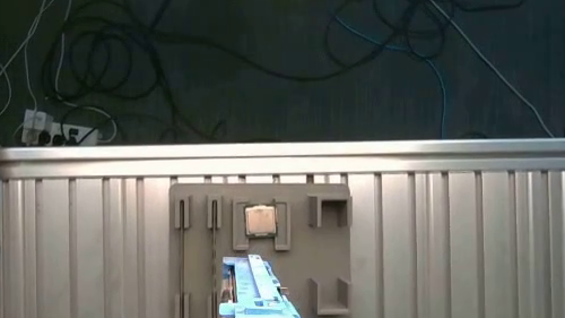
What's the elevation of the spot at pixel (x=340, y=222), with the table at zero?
approx. 0.7 inches
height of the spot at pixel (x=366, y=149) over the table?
approx. 0.0 inches
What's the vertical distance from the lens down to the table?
approx. 20.6 inches
